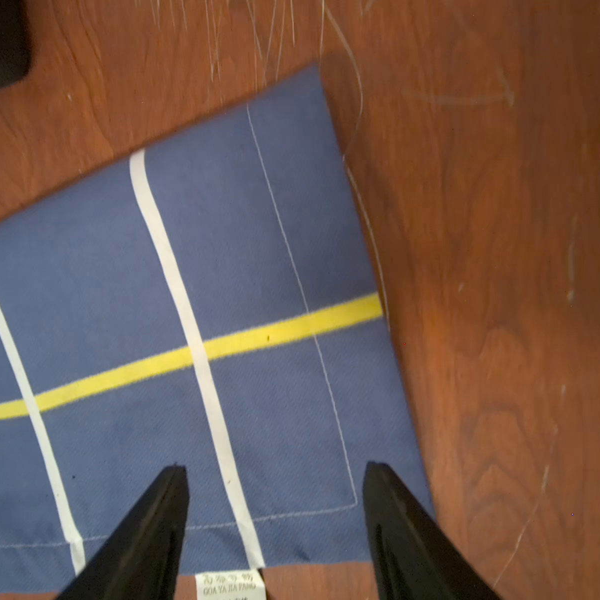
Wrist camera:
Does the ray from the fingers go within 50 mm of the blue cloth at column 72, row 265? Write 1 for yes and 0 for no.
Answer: 0
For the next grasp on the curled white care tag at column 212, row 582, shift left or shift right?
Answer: left
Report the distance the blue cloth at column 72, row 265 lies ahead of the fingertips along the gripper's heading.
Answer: ~0.110 m
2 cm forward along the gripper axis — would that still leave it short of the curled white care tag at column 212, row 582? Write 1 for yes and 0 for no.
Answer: 1
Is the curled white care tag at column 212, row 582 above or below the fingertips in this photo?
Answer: below
